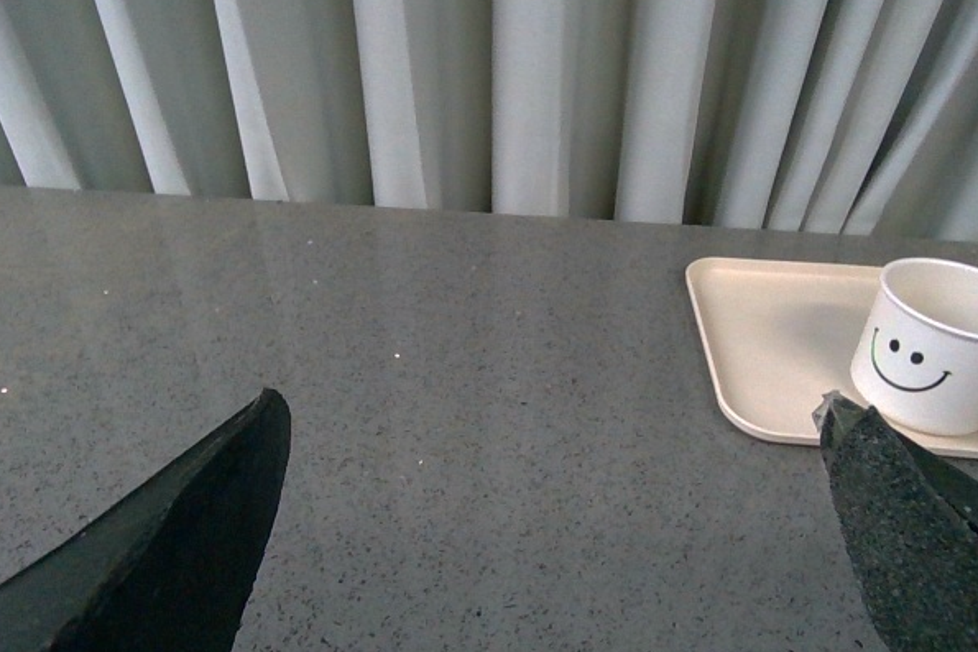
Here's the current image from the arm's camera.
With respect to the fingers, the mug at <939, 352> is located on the right.
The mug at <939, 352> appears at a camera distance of 38.7 centimeters.
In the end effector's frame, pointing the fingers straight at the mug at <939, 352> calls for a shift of 25.9 centimeters to the right and 16.2 centimeters down.
